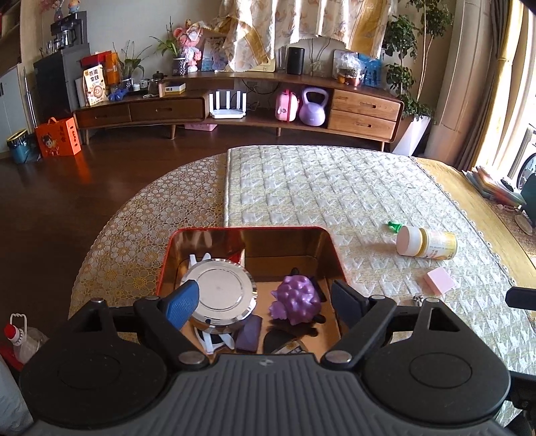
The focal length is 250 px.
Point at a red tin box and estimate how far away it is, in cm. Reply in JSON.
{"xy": [255, 230], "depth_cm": 28.6}
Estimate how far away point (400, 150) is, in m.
1.688
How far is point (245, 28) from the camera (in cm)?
129.2
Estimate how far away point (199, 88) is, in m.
1.550
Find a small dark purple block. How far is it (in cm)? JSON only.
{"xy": [249, 334], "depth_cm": 23.0}
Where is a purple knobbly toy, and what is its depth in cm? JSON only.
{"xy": [296, 298], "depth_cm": 23.0}
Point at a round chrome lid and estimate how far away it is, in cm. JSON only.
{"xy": [219, 290], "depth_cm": 23.1}
